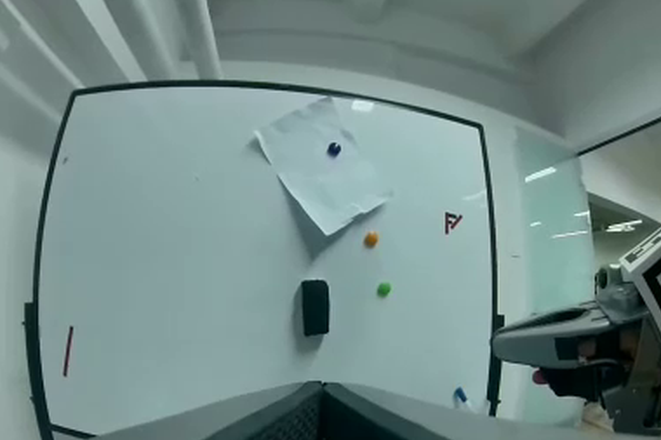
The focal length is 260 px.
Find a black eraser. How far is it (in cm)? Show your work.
Location: (313, 291)
Edges: (314, 280), (314, 334)
Span in pixels = 334 − 280 = 54 px
Actual span ≈ 11.2 cm
Distance = focal length × actual span ÷ span in pixels = 260 × 11.2 ÷ 54 = 53.9 cm
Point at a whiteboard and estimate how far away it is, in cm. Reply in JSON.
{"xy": [174, 244], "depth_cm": 52.1}
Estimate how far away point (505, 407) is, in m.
1.393
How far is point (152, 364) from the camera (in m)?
0.490
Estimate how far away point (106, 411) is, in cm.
45.6
